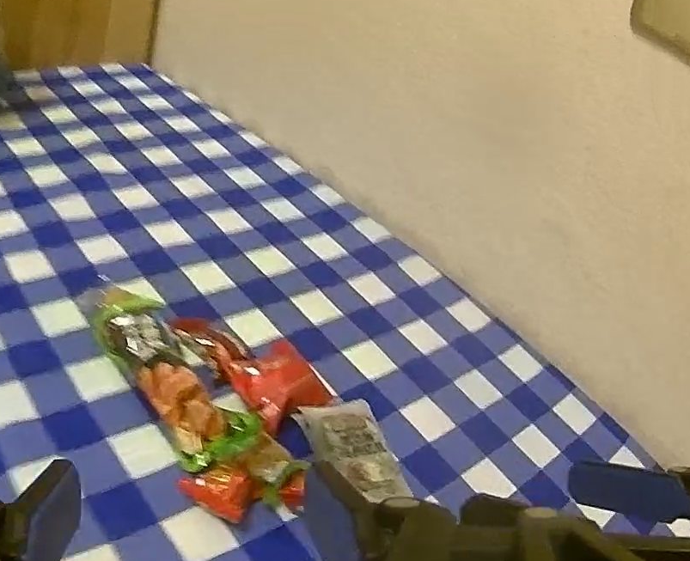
[request] For this image, determine the depth of point (66, 426). (Unit: centimetres) No need to be exact. Reply in plain English.
[reply] Its depth is about 30 cm.
[request] From the camera, how far is point (540, 119) (centimetres)? No need to be exact. Reply in plain English.
[reply] Around 43 cm.
[request] Tell me if point (270, 457) is nearer to the camera than 20 cm.
[reply] Nope
